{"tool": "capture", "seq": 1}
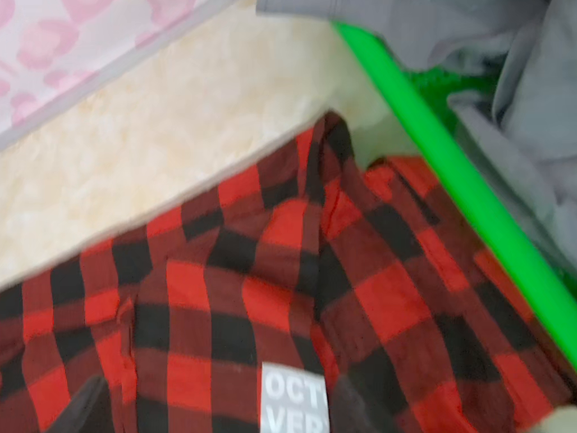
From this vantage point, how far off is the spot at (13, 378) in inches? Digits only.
13.5
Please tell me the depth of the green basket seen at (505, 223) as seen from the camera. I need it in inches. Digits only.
8.2
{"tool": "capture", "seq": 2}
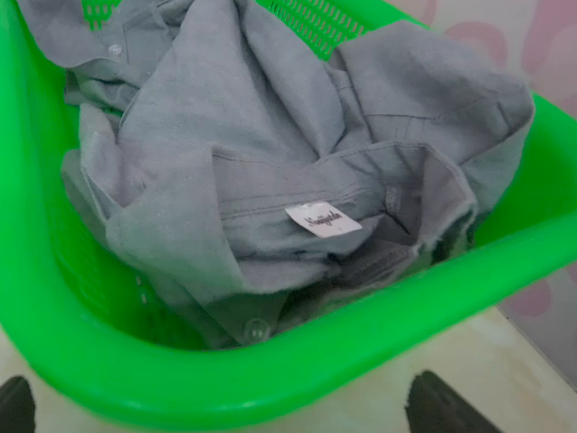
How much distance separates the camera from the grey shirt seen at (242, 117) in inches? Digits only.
8.1
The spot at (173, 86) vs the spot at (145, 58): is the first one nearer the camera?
Yes.
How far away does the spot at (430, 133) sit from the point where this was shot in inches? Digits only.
8.8
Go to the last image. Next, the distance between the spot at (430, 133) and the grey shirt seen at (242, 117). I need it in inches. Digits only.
4.1
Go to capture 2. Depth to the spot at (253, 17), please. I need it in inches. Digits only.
9.4
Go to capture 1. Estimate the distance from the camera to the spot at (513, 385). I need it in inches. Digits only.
10.0
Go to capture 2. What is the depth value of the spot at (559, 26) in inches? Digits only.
10.1
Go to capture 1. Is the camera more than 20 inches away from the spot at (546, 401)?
No.
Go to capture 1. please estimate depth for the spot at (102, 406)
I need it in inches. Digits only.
3.3
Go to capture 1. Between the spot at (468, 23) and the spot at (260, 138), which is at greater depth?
spot at (260, 138)
